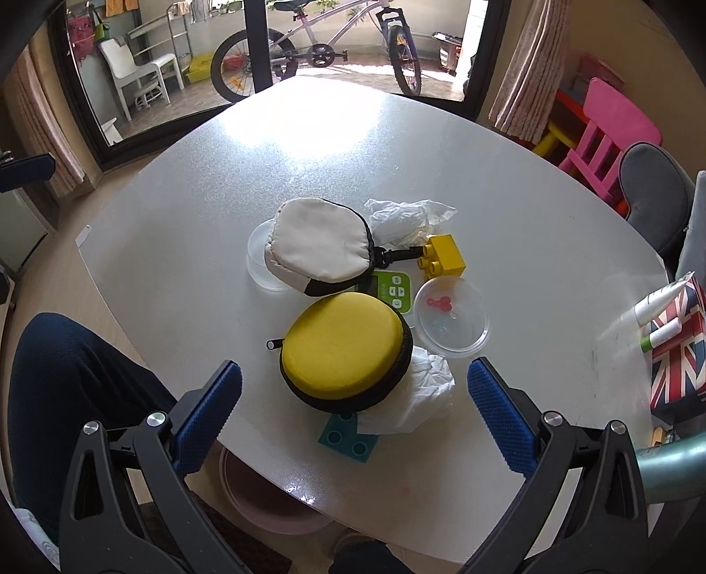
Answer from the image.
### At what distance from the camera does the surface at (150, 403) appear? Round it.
About 27 centimetres.

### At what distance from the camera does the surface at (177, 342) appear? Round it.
About 18 centimetres.

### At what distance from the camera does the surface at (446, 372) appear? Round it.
About 15 centimetres.

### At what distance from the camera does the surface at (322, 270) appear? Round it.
About 18 centimetres.

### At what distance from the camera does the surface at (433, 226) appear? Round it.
About 21 centimetres.

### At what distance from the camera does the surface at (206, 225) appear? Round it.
About 24 centimetres.

